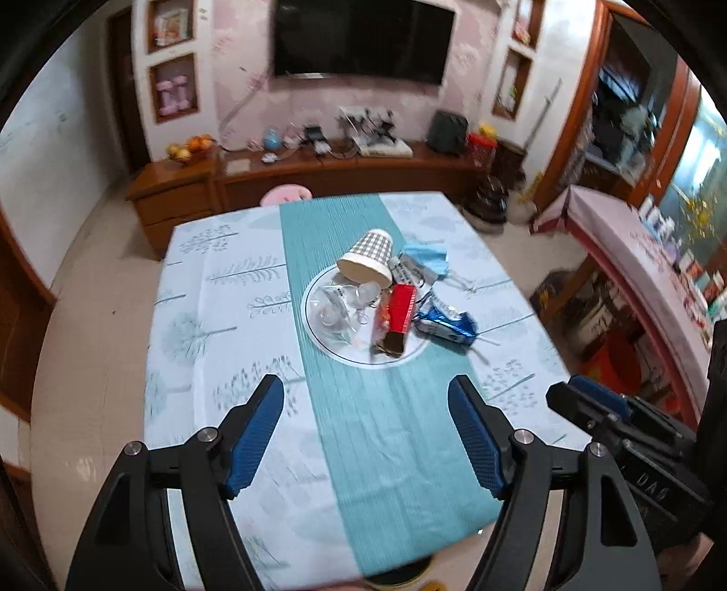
* **the spot at (498, 130) vs the spot at (550, 337) farther:** the spot at (498, 130)
* **the spot at (335, 371) depth:** 35.6 cm
* **depth to the spot at (468, 229):** 58.2 cm
